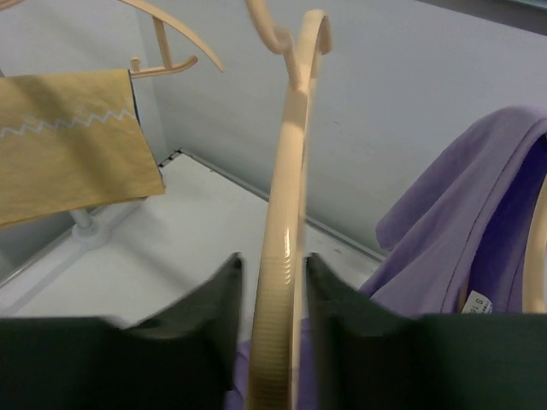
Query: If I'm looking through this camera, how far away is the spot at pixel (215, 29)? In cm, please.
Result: That's 57 cm.
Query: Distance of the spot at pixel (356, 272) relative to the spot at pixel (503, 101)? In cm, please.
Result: I'd say 35 cm.
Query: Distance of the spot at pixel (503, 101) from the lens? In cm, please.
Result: It's 40 cm away.
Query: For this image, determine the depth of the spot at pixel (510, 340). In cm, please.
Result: I'd estimate 3 cm.
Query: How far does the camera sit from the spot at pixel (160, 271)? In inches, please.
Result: Approximately 23 in.
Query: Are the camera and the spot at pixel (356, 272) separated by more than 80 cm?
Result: nope
